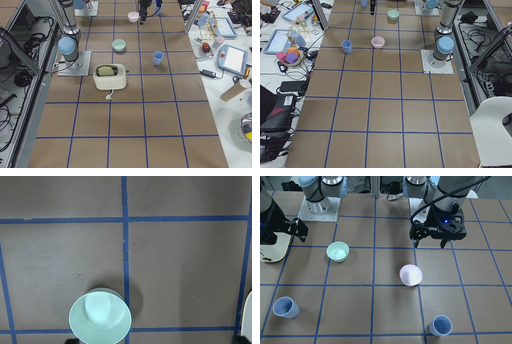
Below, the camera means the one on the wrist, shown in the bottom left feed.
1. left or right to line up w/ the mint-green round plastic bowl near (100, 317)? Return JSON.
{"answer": "left"}
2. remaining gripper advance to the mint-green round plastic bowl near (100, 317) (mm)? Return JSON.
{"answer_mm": 351}
